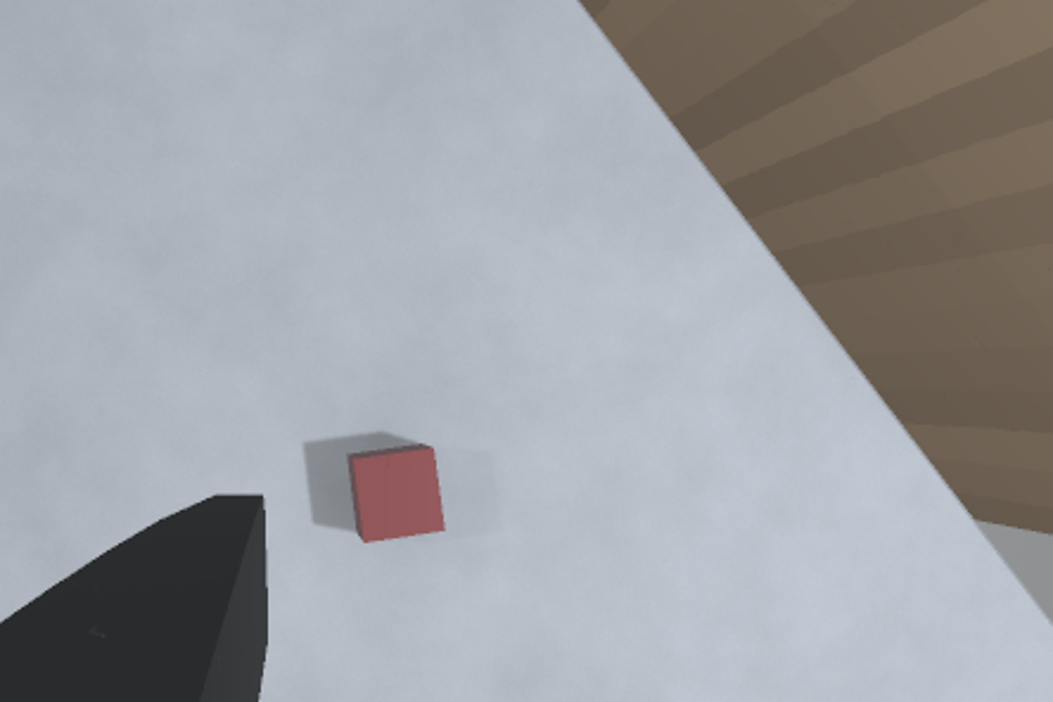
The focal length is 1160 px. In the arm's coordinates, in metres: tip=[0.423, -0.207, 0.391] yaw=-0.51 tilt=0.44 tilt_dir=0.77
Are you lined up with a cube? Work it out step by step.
Cube: pixel (394, 492)
Going straight down, the gripper lands at: (381, 434)
Offset right in the image: about 0.001 m
Offset up in the image: about -0.019 m
Image right, in the arm's axes = (cos(yaw), sin(yaw)) = (cos(-0.51), sin(-0.51)) = (0.873, -0.488)
Image up, in the arm's axes = (-sin(yaw), cos(yaw)) = (0.488, 0.873)
Move = offset right * image right + offset up * image up = 0.001 * (0.873, -0.488) + (-0.019) * (0.488, 0.873) = (-0.008, -0.017) m
Goal = tip + move = (0.423, -0.207) + (-0.008, -0.017) = (0.415, -0.224) m
Length of the move = sqrt((-0.008)^2 + (-0.017)^2) = 0.019 m
Lined up (within 0.02 m)? 0.019 < 0.02, so yes
